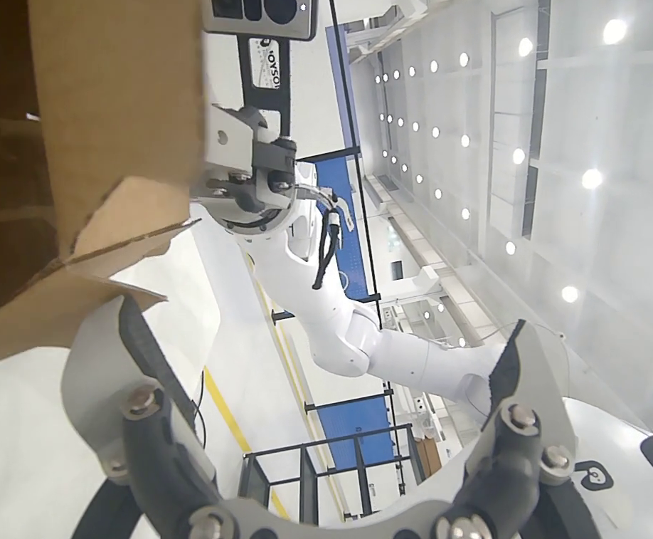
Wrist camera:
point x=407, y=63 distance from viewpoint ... 713.6cm
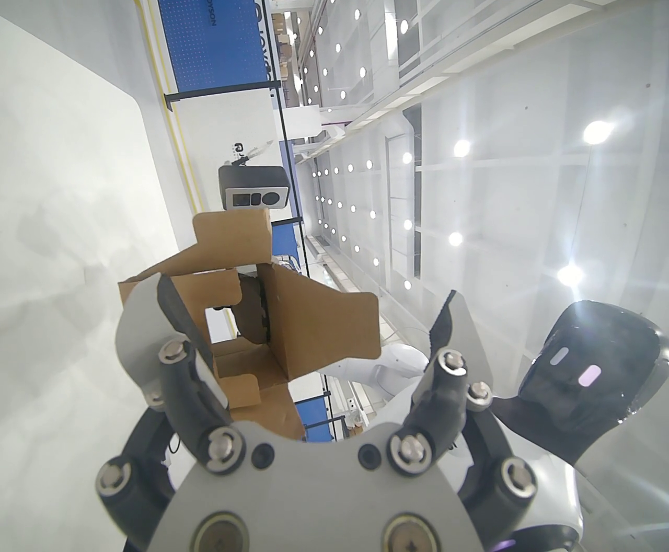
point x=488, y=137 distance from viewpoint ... 360.9cm
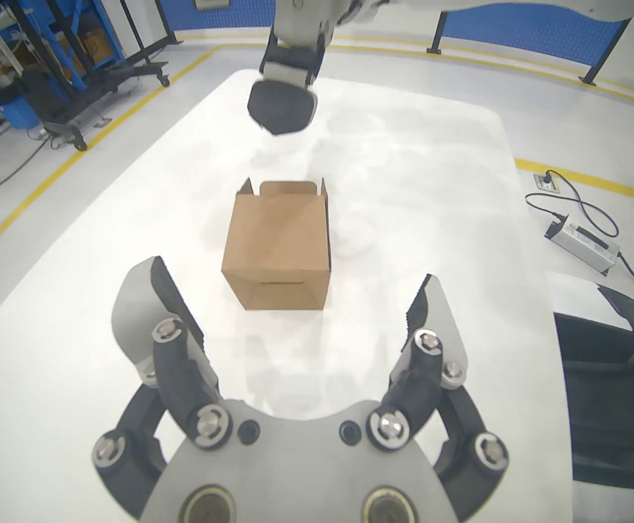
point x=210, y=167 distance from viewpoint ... 36.4cm
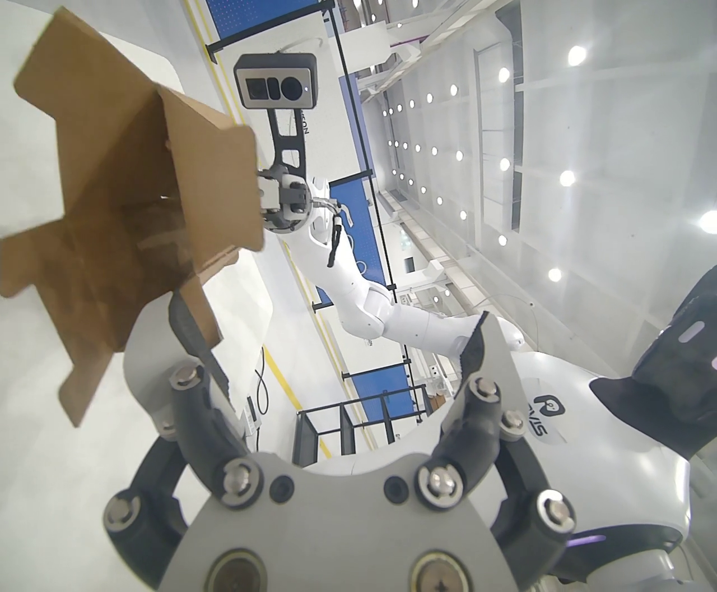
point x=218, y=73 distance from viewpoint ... 231.3cm
